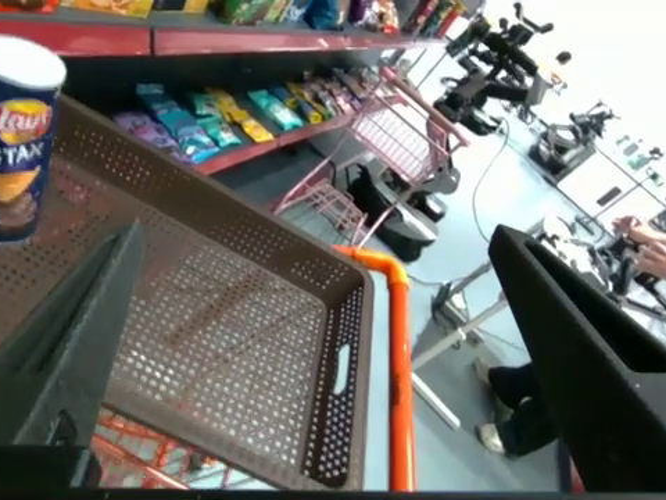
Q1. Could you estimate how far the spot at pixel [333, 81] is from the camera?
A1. Approx. 191.5 centimetres.

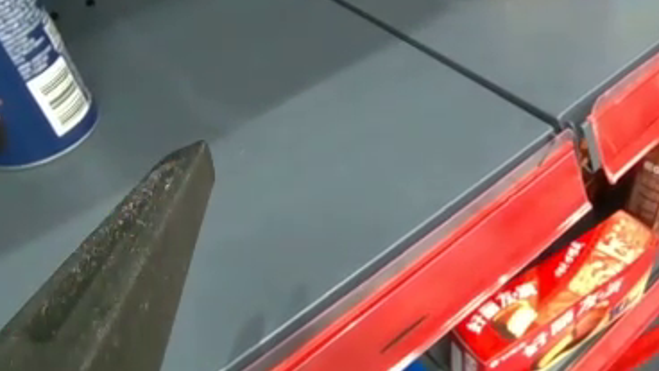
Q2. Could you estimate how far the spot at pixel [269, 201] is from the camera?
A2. Approx. 28.2 centimetres.

